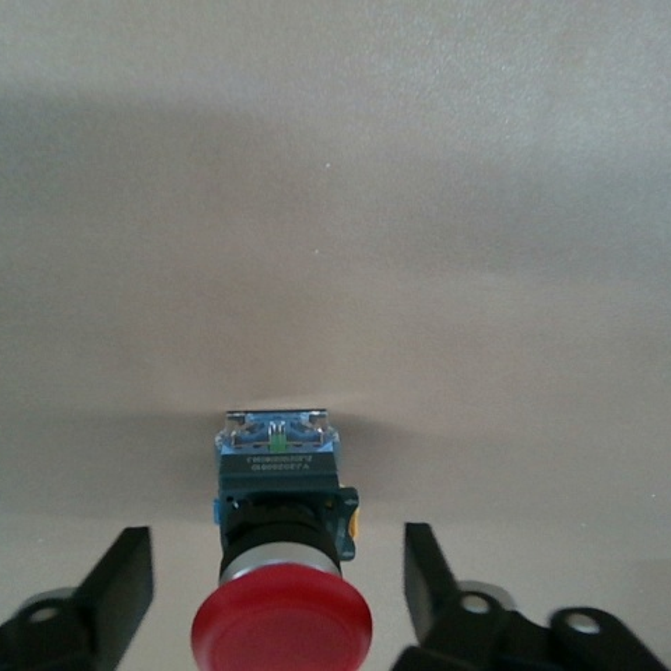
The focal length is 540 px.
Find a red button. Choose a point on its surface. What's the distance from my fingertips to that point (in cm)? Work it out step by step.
Where the fingertips would meet: at (279, 546), depth ≈ 16.4 cm
Red button: at (288, 615), depth ≈ 10.6 cm
Ahead = object depth − fingertip depth = 10.6 − 16.4 = -5.8 cm
Right of the fingertips ≈ 0.5 cm
Down from the fingertips ≈ -0.8 cm
Straight-line distance = √(ahead² + right² + down²) = √((-5.8)² + 0.5² + (-0.8)²) = 5.9 cm
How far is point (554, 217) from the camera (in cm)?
15.9
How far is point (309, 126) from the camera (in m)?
0.144
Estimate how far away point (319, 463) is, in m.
0.151
